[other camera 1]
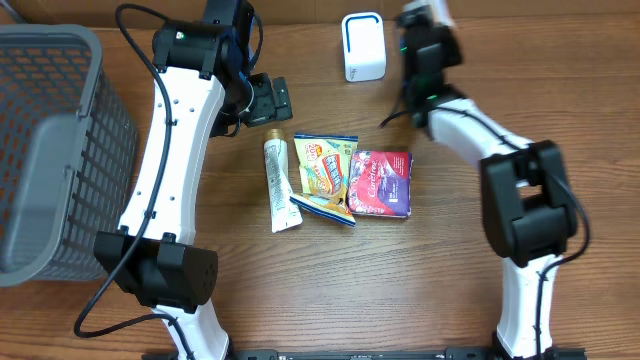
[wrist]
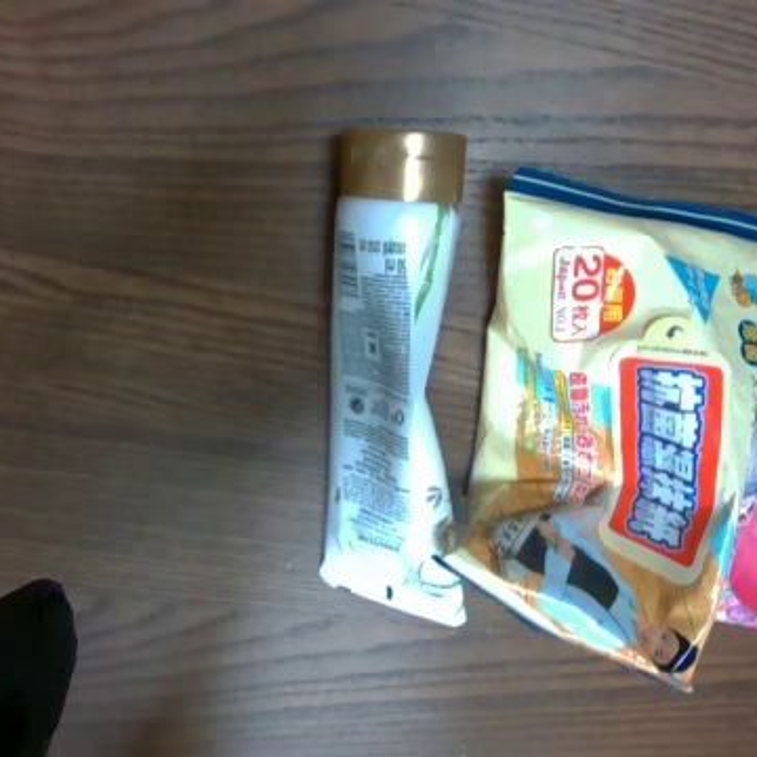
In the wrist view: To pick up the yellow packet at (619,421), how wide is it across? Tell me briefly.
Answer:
roughly 113 mm
